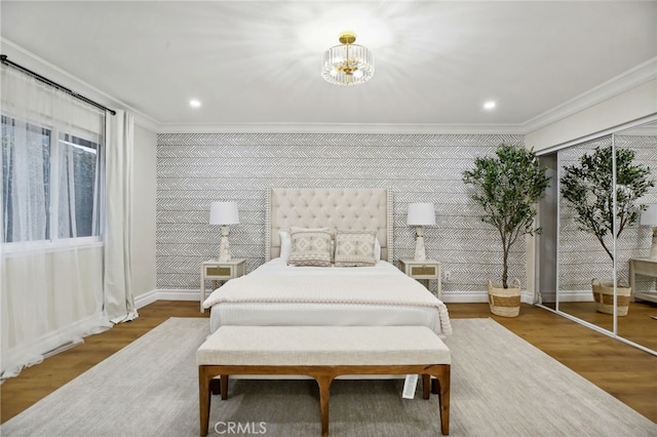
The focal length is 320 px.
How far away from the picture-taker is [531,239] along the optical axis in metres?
4.59

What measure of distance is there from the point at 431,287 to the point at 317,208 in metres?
1.93

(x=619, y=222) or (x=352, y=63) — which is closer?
(x=352, y=63)

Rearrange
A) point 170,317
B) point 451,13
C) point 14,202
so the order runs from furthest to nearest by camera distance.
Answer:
point 170,317, point 14,202, point 451,13

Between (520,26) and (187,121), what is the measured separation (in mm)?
4012

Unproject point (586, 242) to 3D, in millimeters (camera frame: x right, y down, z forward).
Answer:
(2852, 267, 3582)

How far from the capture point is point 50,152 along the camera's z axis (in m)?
2.93

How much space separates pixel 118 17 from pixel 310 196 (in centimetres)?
285

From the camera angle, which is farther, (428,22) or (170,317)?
(170,317)

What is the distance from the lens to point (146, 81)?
3162 mm

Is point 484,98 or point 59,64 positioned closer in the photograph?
point 59,64

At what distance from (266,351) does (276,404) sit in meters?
0.55

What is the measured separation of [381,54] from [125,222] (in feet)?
11.1

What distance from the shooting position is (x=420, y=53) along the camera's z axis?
2.56 m

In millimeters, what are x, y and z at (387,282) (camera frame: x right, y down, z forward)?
(508, 552, 2789)

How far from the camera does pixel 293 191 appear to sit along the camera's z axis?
4.56 meters

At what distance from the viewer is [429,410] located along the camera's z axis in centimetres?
203

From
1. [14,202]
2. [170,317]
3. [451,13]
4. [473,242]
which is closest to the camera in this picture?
[451,13]

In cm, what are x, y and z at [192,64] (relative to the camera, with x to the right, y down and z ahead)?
(-117, -133, 279)

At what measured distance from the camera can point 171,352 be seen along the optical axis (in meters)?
2.90

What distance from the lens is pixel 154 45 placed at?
2.49m

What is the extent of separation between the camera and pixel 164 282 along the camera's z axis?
4.70 m

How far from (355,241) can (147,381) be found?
2473 mm
